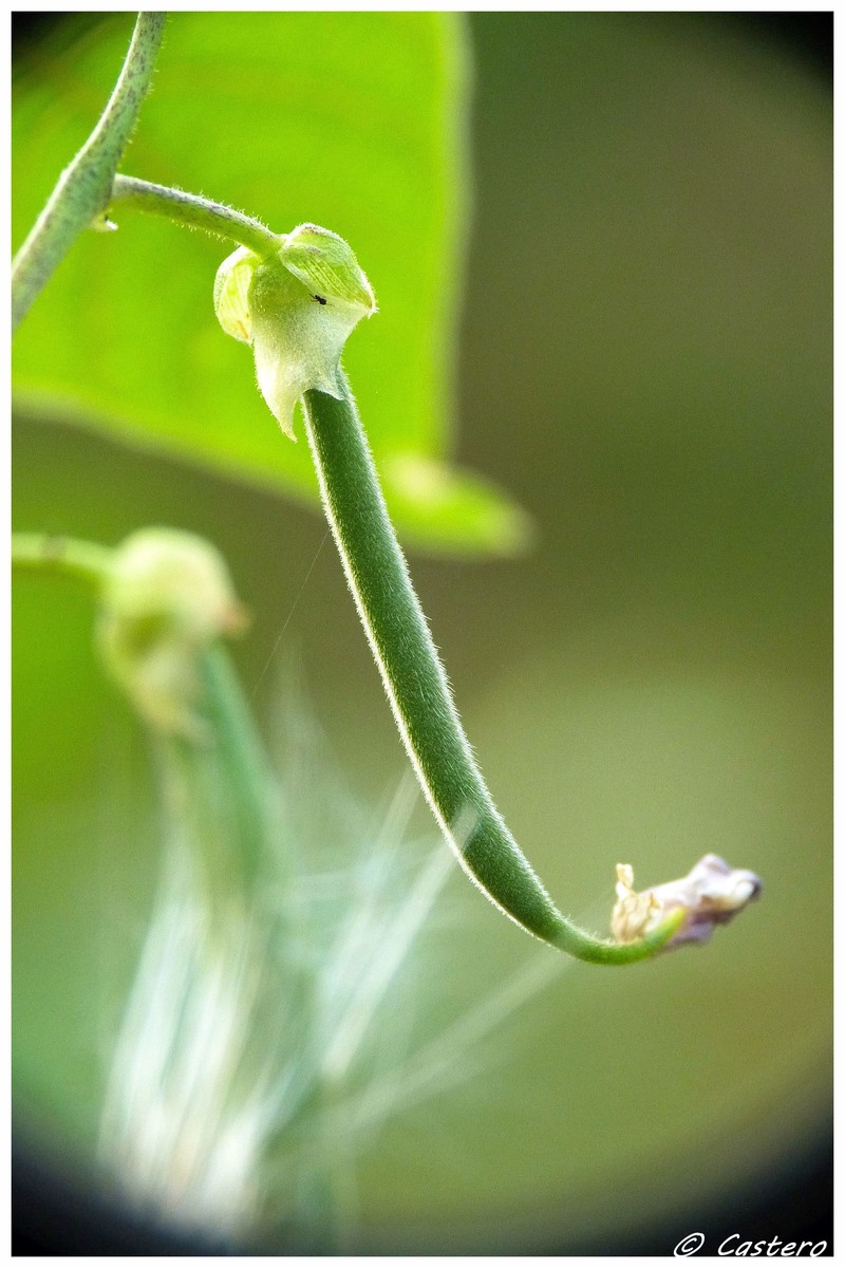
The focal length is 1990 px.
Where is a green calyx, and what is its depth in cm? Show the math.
Location: (296, 313)
Opposite edges: (287, 435), (300, 224)
Span in pixels = √((300 - 287)² + (435 - 224)²) = 211 px
True span ≈ 1.3 cm
Depth = focal length · true span / span in pixels = 1990 · 1.3 / 211 = 12.3 cm
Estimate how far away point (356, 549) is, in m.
0.110
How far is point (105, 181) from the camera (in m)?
0.113
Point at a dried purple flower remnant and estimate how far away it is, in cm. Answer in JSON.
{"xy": [687, 894], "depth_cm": 11.8}
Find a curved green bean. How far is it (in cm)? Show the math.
Location: (430, 691)
Opposite edges: (308, 392), (586, 959)
Span in pixels = √((586 - 308)² + (959 - 392)²) = 631 px
True span ≈ 3.5 cm
Depth = focal length · true span / span in pixels = 1990 · 3.5 / 631 = 11.0 cm
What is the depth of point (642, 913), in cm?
11.7
